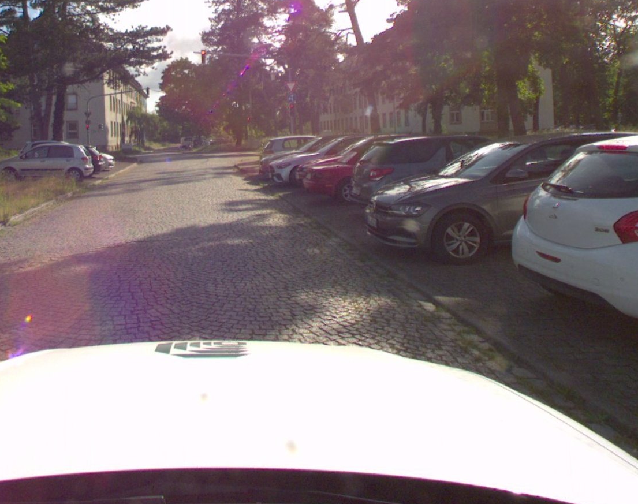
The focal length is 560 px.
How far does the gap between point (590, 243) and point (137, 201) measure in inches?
408

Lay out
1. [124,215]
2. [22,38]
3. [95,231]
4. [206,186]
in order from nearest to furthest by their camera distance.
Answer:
[95,231] < [124,215] < [206,186] < [22,38]

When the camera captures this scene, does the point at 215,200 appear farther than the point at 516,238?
Yes

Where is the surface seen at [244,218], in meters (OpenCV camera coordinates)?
(-1.43, -0.58, 10.51)

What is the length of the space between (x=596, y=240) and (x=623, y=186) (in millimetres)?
428

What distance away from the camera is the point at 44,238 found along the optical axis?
859 centimetres

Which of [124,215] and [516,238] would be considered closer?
[516,238]

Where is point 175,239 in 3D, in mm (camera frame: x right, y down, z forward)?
(-2191, -146, 8365)

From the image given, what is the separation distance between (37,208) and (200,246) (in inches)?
269

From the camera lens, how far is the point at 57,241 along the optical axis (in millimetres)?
8238

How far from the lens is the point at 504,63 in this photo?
2375 cm

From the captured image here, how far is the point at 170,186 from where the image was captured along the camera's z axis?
1703cm

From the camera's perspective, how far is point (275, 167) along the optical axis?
55.9 feet

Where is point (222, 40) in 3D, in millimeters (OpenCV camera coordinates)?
(-10640, -22857, 58849)

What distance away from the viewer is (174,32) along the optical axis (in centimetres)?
3926

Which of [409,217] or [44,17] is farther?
[44,17]

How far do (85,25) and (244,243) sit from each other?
35024mm

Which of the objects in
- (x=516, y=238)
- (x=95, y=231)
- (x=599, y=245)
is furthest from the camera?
(x=95, y=231)

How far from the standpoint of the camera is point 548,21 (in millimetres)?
33277

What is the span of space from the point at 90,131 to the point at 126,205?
192 feet

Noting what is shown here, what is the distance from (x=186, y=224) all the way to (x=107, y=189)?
8951 millimetres

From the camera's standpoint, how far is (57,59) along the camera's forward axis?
1332 inches

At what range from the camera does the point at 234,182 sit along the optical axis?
1906cm
